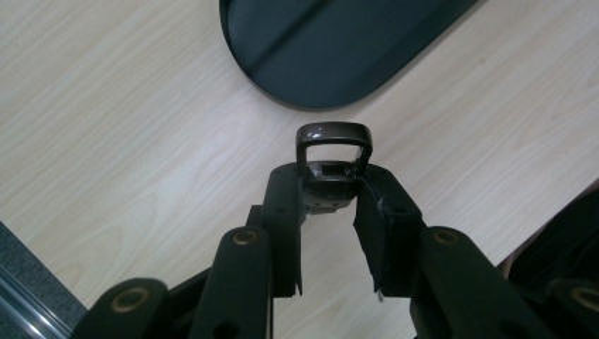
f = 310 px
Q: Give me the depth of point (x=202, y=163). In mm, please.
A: Its depth is about 264 millimeters.
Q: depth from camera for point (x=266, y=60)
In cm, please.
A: Its depth is about 26 centimeters.
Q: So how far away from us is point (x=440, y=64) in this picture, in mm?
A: Estimated at 266 millimeters.
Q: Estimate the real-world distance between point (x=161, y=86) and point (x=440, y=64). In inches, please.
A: They're about 9 inches apart.
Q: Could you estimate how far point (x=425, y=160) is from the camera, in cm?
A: The depth is 27 centimeters.
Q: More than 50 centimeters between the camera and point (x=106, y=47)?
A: no
